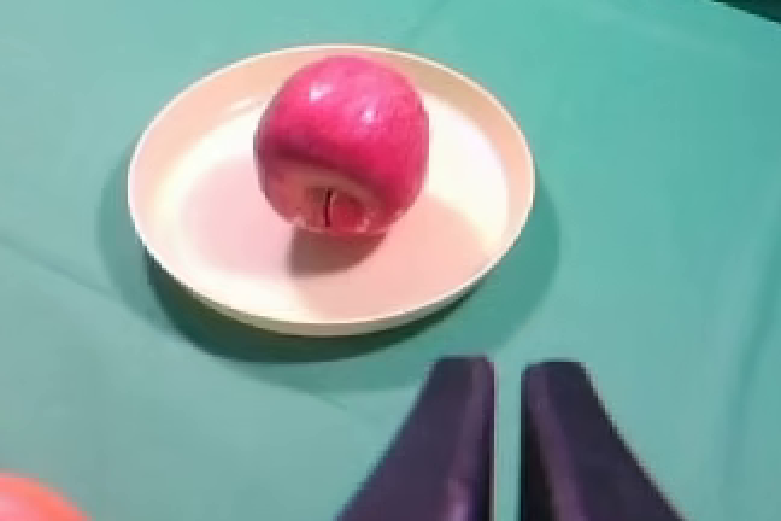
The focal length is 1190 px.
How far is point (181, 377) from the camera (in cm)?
48.3
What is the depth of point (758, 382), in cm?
50.2
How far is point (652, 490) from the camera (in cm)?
9.2
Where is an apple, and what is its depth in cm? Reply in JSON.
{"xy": [343, 136], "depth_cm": 48.7}
